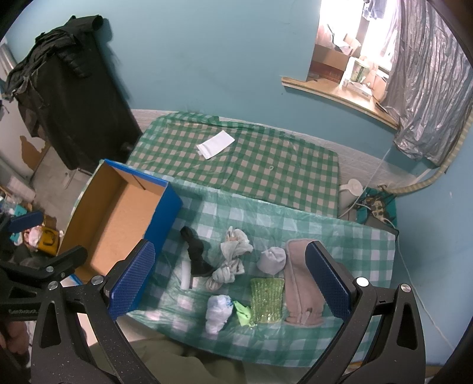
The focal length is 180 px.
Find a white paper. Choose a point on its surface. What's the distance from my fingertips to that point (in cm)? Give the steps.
Where the fingertips would meet: at (230, 241), depth ≈ 12.9 cm
White paper: at (214, 145), depth ≈ 95.8 cm
Ahead = object depth - fingertip depth = 95.8 - 12.9 = 82.9 cm
Right of the fingertips ≈ -7.7 cm
Down from the fingertips ≈ -28.4 cm
Straight-line distance = √(ahead² + right² + down²) = √(82.9² + (-7.7)² + (-28.4)²) = 88.0 cm
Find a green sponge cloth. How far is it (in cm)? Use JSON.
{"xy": [266, 300], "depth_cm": 33.0}
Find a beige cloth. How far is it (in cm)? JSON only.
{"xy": [299, 284], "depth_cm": 32.9}
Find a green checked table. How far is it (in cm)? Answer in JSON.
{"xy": [340, 236], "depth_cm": 39.5}
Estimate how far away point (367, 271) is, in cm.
34.4
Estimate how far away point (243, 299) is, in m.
0.346
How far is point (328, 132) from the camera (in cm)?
82.4
